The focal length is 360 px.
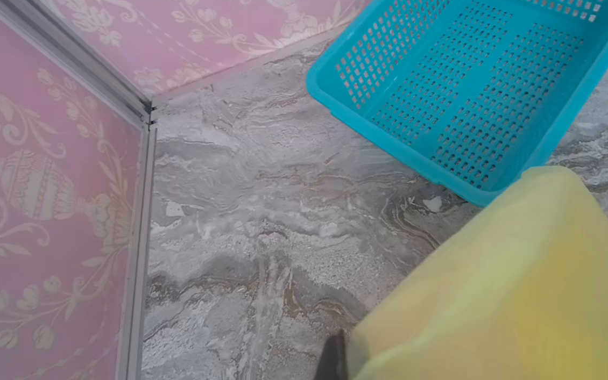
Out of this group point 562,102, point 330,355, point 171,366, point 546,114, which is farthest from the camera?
point 171,366

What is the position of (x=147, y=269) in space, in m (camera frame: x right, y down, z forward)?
(-0.204, 0.095, 0.528)

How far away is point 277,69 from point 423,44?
0.237 meters

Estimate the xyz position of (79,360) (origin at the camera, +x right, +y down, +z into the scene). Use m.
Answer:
(-0.261, 0.185, 0.493)

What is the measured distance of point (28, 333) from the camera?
44.5cm

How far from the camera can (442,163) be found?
429 mm

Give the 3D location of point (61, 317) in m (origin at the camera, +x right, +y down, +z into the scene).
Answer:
(-0.280, 0.136, 0.483)

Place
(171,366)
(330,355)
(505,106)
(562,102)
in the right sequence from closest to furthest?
(330,355)
(562,102)
(505,106)
(171,366)

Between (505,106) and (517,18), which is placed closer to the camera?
(505,106)

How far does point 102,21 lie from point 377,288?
0.527 metres

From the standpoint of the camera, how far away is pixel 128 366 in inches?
19.49

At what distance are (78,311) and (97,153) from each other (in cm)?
21.6

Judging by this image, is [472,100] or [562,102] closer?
[562,102]

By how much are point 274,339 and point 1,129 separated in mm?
390

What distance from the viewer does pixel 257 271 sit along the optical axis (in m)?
0.465

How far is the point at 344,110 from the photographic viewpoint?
1.255 feet

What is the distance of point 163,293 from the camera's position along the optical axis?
50.2cm

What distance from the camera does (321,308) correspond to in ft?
1.381

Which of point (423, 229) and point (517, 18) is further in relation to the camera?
point (517, 18)

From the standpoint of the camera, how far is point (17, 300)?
1.451 feet

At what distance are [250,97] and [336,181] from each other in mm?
213

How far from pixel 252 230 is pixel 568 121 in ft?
1.222

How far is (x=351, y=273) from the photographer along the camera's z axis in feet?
1.386
